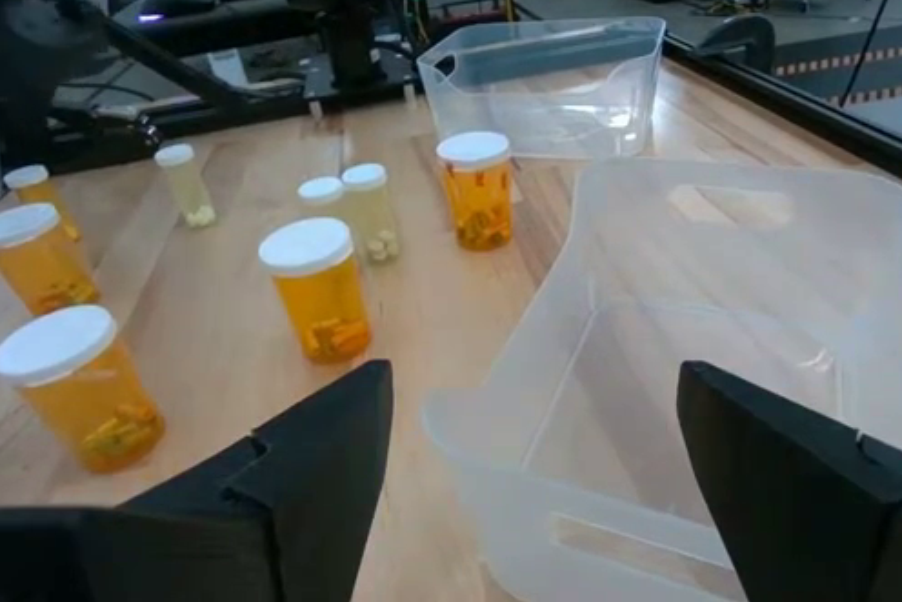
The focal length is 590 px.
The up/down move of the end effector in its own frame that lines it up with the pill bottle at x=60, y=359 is 0.05 m down.
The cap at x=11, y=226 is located 0.38 m from the end effector's fingertips.
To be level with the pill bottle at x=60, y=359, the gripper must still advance 0.11 m.
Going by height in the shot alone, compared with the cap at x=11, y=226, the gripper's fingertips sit lower.
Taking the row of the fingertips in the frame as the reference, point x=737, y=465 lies below it.
